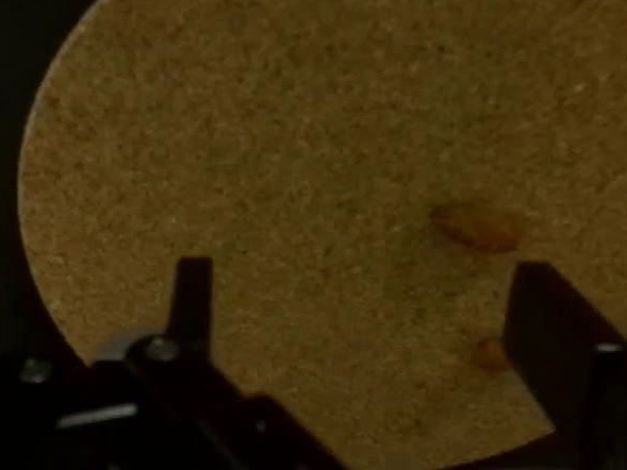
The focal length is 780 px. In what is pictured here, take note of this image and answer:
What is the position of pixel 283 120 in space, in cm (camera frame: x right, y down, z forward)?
(-0.7, -2.7, 18.3)

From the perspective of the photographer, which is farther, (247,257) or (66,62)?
(247,257)

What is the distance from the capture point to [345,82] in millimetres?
178

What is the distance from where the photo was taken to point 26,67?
18.0 centimetres

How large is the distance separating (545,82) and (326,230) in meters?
0.062

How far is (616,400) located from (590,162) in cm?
7.3

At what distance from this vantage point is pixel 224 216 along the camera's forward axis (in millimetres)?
198

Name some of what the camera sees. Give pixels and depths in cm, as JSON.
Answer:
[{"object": "chopping board", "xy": [369, 137], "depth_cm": 18.6}]

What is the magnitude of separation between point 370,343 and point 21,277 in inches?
4.01

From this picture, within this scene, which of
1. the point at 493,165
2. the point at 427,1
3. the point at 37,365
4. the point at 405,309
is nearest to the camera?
the point at 37,365

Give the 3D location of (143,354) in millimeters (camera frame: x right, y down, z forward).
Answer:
(-26, 19, 119)

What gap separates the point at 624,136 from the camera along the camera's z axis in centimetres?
18.7

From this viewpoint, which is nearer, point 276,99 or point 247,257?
point 276,99

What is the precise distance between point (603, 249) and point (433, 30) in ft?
0.245

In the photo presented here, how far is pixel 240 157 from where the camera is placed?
18.8cm

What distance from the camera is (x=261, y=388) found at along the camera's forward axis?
0.768 ft

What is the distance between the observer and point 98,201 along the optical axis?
195 mm

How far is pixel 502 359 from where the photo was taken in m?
0.221
